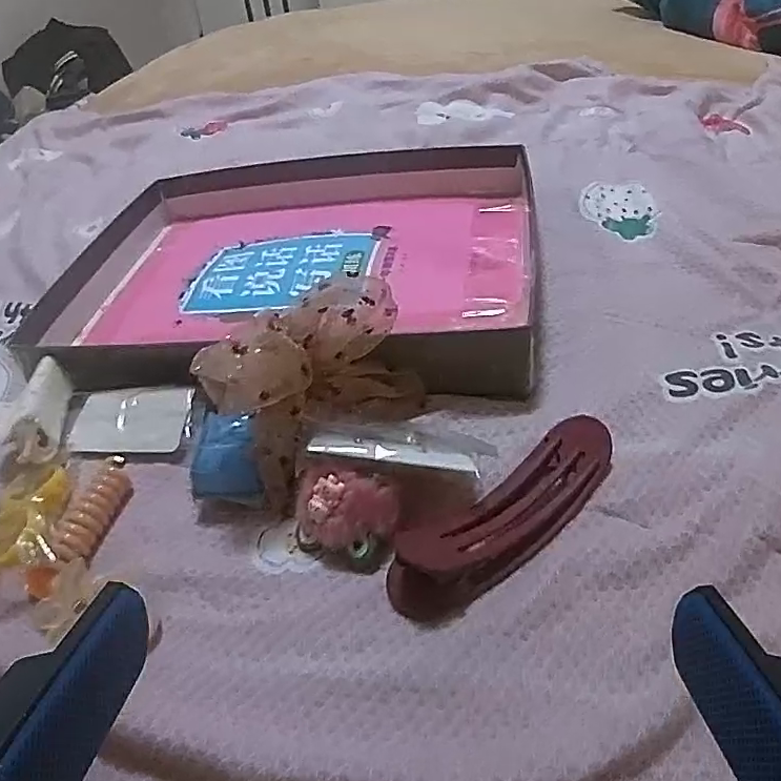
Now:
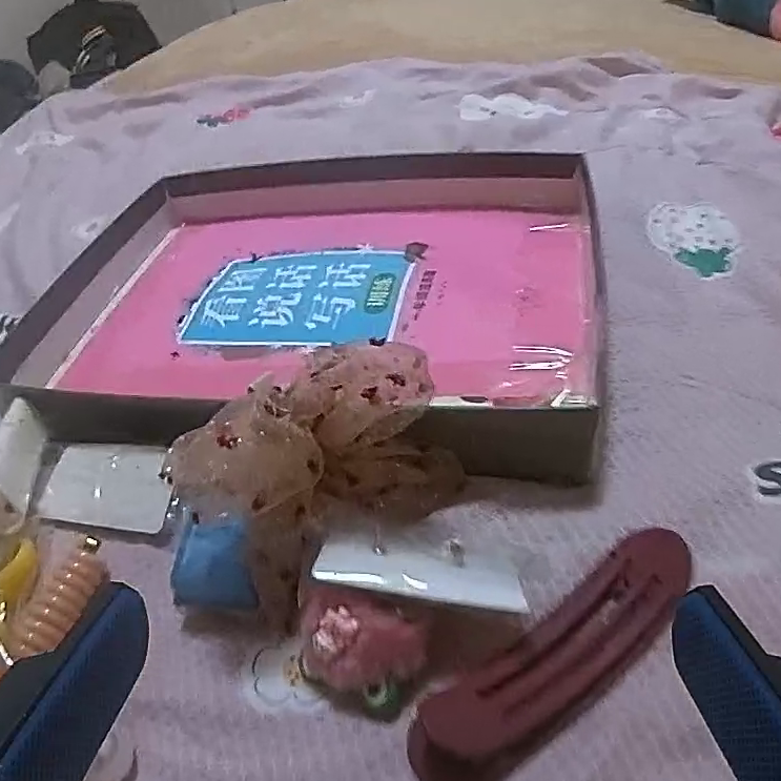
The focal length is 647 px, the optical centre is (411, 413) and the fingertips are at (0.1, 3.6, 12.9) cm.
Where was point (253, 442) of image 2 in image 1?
[258, 350]
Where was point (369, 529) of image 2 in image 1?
[349, 426]
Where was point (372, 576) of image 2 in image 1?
[355, 449]
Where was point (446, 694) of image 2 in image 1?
[417, 537]
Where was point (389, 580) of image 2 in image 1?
[368, 452]
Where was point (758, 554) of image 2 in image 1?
[669, 437]
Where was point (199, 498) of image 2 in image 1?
[218, 392]
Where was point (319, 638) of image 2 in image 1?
[313, 502]
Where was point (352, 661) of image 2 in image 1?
[340, 518]
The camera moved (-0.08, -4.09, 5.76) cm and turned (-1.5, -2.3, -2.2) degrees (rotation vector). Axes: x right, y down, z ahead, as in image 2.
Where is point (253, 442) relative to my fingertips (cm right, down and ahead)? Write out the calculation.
Match in image 1: (258, 350)
Lens distortion: small
Corrected for the turn = (258, 350) rotated by (1.5, 2.3, 2.2) degrees = (288, 328)
Disparity in y = 328 - 442 = -114 px
Pixels from centre = 328 - 413 = -85 px
Depth = (focal length * move down - pixels from centre * move ahead) / disparity = (647 * (-4.09) - (-85) * 5.76) / (-114) = (-2646.23 - (-489.6)) / (-114) = -2156.63 / (-114) = 18.9 cm
Right of the camera = (x - centre x) * depth / focal length = (253 - 411) * 18.9 / 647 = -4.6 cm
Down from the camera = (y - centre y) * depth / focal length = (442 - 413) * 18.9 / 647 = 0.8 cm
Offset = (right, down, depth) - fingertips = (-4.6, 0.8, 18.9) - (0.1, 3.6, 12.9) = (-4.7, -2.8, 6.0) cm
If I closed now, would that point be between the fingertips? no
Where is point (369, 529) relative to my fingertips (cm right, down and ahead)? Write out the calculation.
Match in image 1: (349, 426)
Lens distortion: small
Corrected for the turn = (349, 426) rotated by (1.5, 2.3, 2.2) degrees = (375, 407)
Disparity in y = 407 - 529 = -122 px
Pixels from centre = 407 - 413 = -6 px
Depth = (focal length * move down - pixels from centre * move ahead) / disparity = (647 * (-4.09) - (-6) * 5.76) / (-122) = (-2646.23 - (-34.56)) / (-122) = -2611.67 / (-122) = 21.4 cm
Right of the camera = (x - centre x) * depth / focal length = (369 - 411) * 21.4 / 647 = -1.4 cm
Down from the camera = (y - centre y) * depth / focal length = (529 - 413) * 21.4 / 647 = 3.8 cm
Offset = (right, down, depth) - fingertips = (-1.4, 3.8, 21.4) - (0.1, 3.6, 12.9) = (-1.5, 0.2, 8.5) cm
If I closed now, would that point be between the fingertips? no
